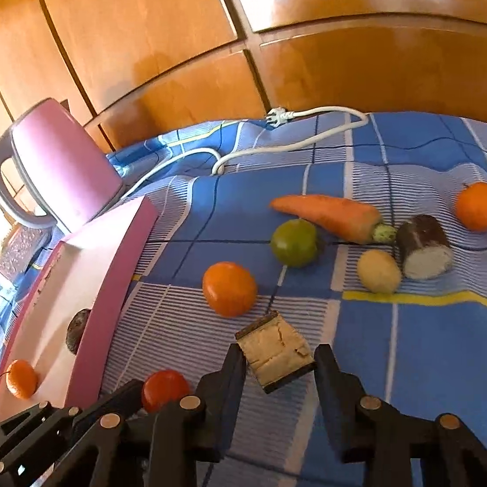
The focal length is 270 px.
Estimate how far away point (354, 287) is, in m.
0.169
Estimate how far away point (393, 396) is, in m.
0.118
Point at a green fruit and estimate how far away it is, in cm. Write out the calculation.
Pixel: (294, 242)
Opposite edges: (274, 254), (318, 232)
Size in the image = sqrt((318 - 274)^2 + (254 - 232)^2) = 49 px
Actual size ≈ 3.4 cm
Distance from the camera = focal length * actual size / size in the image = 270 * 3.4 / 49 = 18.7 cm
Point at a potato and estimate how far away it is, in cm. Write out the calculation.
Pixel: (377, 271)
Opposite edges: (367, 250), (389, 294)
Size in the image = sqrt((389 - 367)^2 + (294 - 250)^2) = 49 px
Actual size ≈ 3.0 cm
Distance from the camera = focal length * actual size / size in the image = 270 * 3.0 / 49 = 16.5 cm
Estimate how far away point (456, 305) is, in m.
0.138
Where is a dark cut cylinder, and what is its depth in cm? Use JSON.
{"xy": [423, 247], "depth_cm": 13.7}
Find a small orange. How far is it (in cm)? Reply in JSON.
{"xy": [477, 204], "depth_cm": 14.9}
